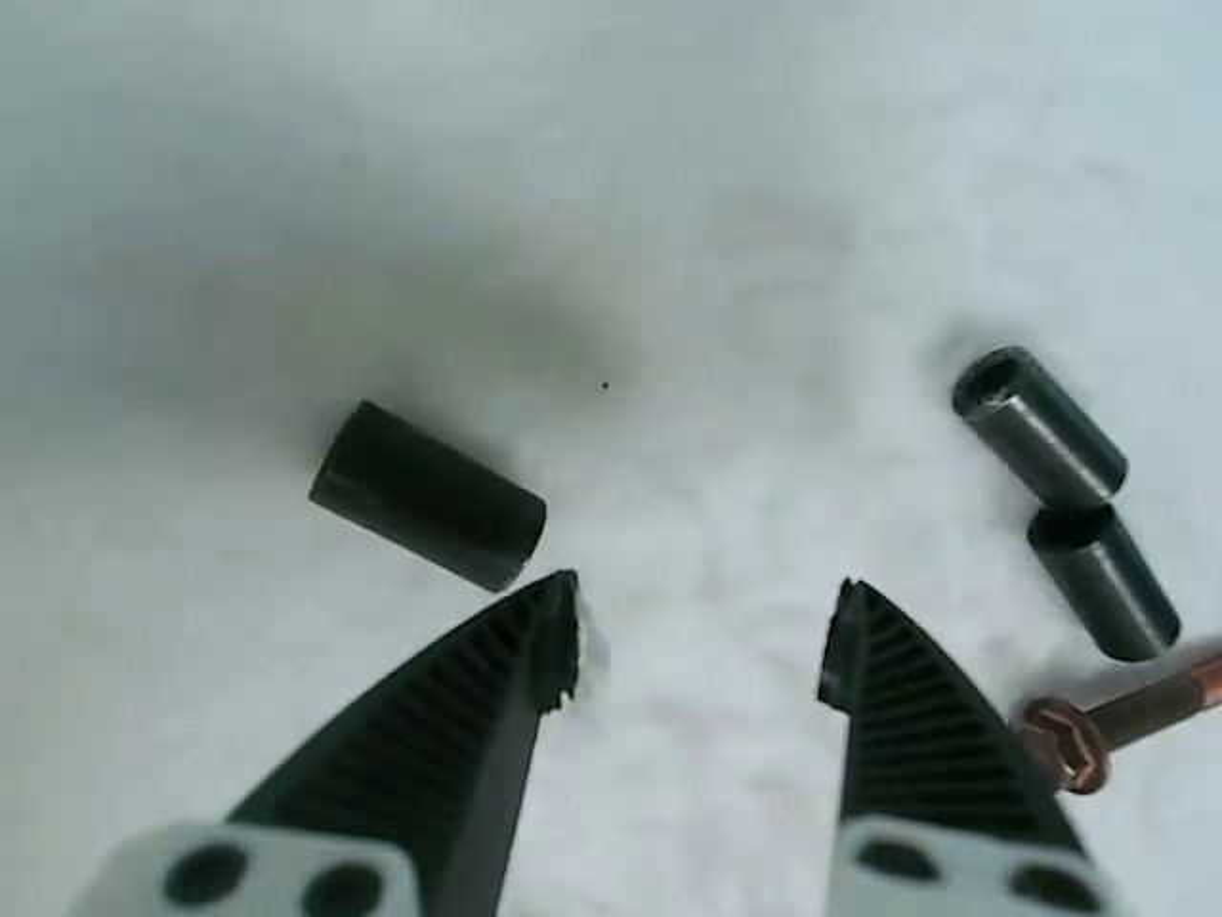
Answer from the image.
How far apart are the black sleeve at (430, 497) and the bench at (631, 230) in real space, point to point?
approx 5.7 cm
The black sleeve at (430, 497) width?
My estimate is 1.7 cm.
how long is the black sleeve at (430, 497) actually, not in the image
It's 3.3 cm long.
